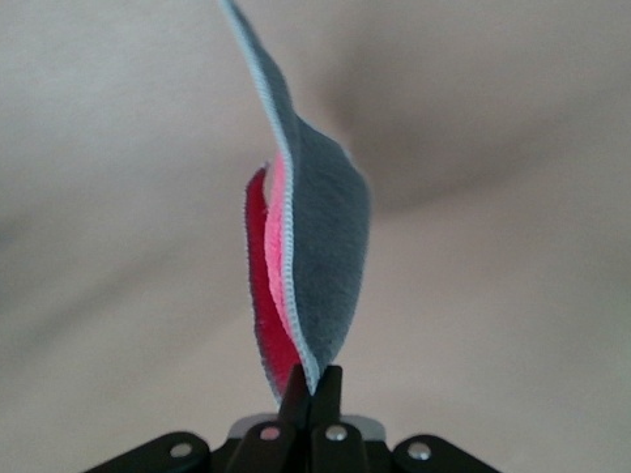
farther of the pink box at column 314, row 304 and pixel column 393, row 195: Not in the image
pixel column 362, row 135 distance from lens: 18 inches
point-to-point distance pixel column 414, row 370–pixel column 242, row 7: 16 inches
